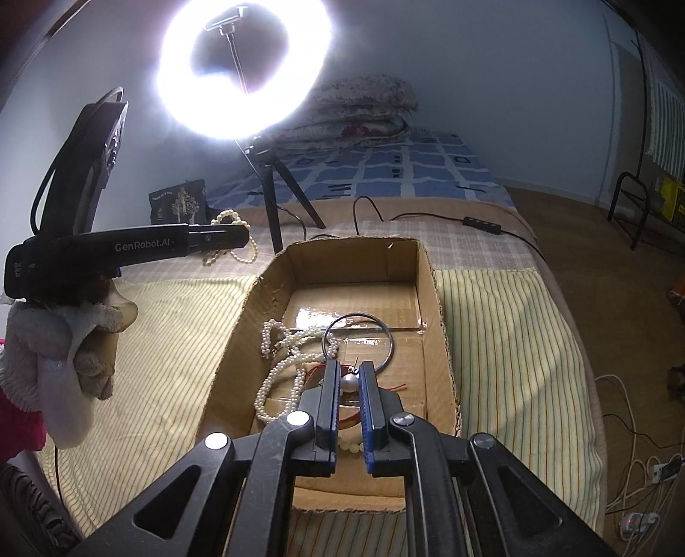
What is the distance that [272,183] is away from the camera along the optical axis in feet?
1.22

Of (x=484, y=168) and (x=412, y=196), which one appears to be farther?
(x=484, y=168)

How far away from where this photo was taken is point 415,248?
28.5 cm

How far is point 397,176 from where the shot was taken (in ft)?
2.19

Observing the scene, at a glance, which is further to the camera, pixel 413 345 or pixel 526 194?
pixel 526 194

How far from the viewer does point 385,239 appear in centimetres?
28.9

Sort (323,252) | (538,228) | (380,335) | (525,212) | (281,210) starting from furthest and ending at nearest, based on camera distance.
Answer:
(525,212) > (538,228) > (281,210) > (323,252) > (380,335)

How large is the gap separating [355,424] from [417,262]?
189mm

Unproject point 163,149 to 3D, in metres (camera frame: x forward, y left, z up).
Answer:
(0.609, 0.599, 0.487)

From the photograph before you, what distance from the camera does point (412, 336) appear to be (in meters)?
0.26

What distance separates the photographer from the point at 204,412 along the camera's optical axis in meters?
0.16

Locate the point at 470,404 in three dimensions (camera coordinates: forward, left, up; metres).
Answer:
(0.199, -0.110, -0.094)

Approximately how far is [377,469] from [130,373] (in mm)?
386

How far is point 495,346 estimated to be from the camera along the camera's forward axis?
234 mm

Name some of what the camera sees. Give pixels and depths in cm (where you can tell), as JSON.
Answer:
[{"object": "yellow striped cloth", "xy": [505, 343], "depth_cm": 23.2}, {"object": "white pearl rope", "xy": [278, 369]}, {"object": "ring light", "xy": [244, 64]}, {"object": "small silver bead pendant", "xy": [348, 380]}, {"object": "thin metal hoop", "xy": [360, 341]}]

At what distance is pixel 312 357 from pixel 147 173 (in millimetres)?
804

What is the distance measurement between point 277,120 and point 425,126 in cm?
131.0

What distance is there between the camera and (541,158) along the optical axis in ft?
3.75
